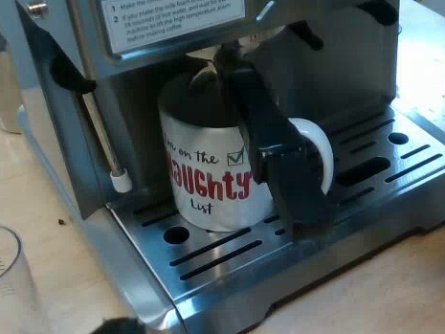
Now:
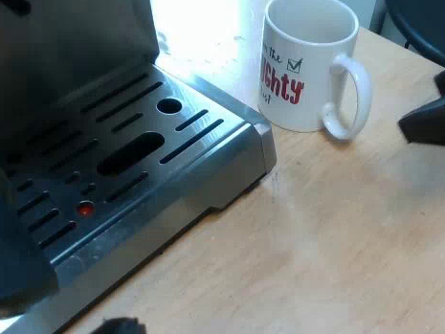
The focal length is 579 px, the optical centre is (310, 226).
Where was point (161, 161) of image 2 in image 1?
[385, 180]
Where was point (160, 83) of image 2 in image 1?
[393, 120]
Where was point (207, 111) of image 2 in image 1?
[429, 146]
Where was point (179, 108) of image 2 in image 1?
[406, 141]
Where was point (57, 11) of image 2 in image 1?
[330, 54]
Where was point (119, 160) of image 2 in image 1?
[352, 175]
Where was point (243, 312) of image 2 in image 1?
[433, 321]
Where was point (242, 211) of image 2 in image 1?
[444, 238]
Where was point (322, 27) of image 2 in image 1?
out of view
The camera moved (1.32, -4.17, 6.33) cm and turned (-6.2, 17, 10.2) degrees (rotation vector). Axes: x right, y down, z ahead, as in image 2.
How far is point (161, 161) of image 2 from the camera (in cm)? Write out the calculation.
Match in image 1: (385, 180)
Lens distortion: small
With the camera's turn undone = (385, 180) rotated by (6.2, -17, -10.2) degrees = (197, 118)
Parallax in y = 118 - 161 = -43 px
Pixels from centre = 118 - 226 = -108 px
Depth = (focal length * move down - pixels from centre * move ahead) / parallax = (579 * (-4.17) - (-108) * 6.33) / (-43) = (-2414.43 - (-683.64)) / (-43) = -1730.79 / (-43) = 40.3 cm
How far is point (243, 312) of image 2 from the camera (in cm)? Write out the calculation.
Match in image 1: (433, 321)
Lens distortion: small
With the camera's turn undone = (433, 321) rotated by (6.2, -17, -10.2) degrees = (269, 249)
Parallax in y = 249 - 312 = -63 px
Pixels from centre = 249 - 226 = 23 px
Depth = (focal length * move down - pixels from centre * move ahead) / parallax = (579 * (-4.17) - 23 * 6.33) / (-63) = (-2414.43 - 145.59) / (-63) = -2560.02 / (-63) = 40.6 cm
